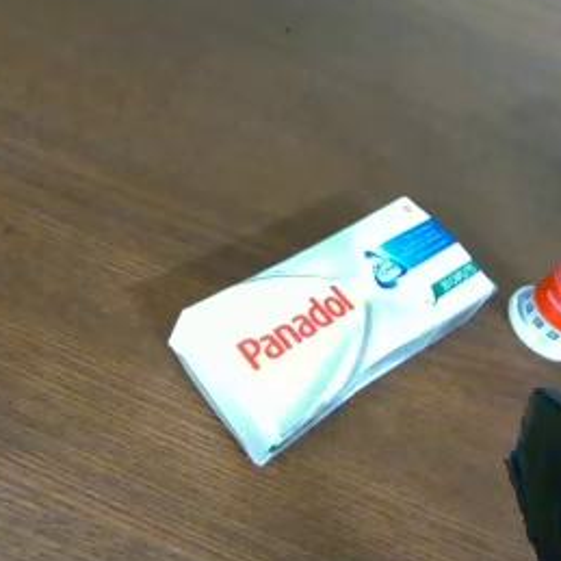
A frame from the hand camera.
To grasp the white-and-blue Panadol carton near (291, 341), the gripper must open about 0.050 m.
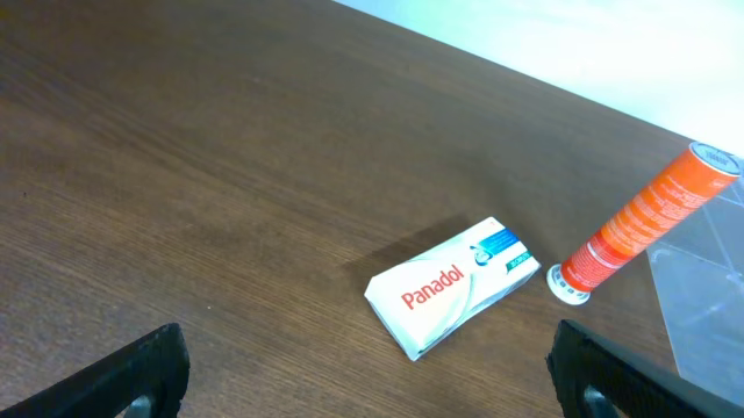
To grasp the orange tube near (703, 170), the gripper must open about 0.026 m.
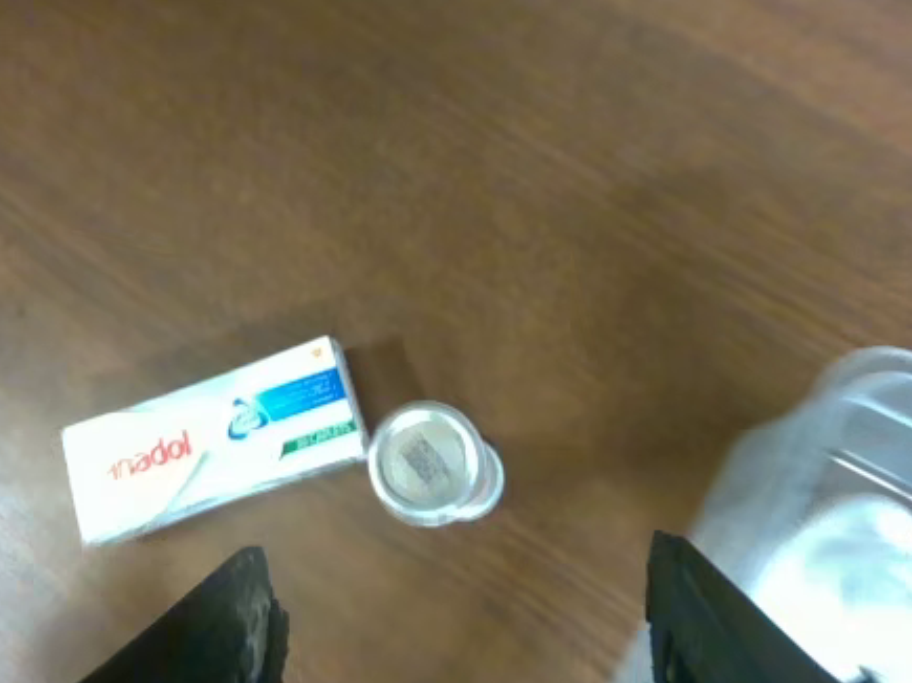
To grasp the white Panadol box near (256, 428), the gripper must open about 0.050 m.
